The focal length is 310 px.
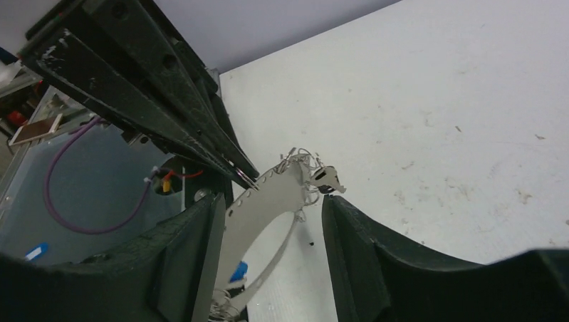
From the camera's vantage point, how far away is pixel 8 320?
0.034 meters

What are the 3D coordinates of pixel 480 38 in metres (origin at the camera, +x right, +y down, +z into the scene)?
(0.345, -0.216, 0.547)

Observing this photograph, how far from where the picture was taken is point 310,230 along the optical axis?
411 millimetres

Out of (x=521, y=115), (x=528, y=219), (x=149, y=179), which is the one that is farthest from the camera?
(x=149, y=179)

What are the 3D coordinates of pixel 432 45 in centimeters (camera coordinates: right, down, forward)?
(27.4, -21.4, 57.4)

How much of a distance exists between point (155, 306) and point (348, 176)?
15.72 inches

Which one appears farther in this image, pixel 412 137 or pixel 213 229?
pixel 412 137

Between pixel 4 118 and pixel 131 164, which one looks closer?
pixel 131 164

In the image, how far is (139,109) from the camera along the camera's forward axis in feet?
0.534

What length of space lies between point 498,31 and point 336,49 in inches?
11.39

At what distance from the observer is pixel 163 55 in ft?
0.530

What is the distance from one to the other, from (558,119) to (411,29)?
319 mm

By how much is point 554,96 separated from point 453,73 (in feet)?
0.453

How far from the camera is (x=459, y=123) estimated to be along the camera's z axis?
0.447 meters

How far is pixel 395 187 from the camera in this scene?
41.4 cm

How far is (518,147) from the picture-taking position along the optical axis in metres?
0.398

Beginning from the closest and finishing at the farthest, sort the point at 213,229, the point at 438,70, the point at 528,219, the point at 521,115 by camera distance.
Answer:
the point at 213,229 < the point at 528,219 < the point at 521,115 < the point at 438,70

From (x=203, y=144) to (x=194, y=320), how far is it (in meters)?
0.101

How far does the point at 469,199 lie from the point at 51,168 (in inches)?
31.88

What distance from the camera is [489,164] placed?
1.295 feet

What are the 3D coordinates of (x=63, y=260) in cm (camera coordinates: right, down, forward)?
(-37.5, 16.8, 51.0)

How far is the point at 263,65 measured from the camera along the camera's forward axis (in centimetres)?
70.9

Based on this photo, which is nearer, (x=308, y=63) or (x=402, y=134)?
(x=402, y=134)
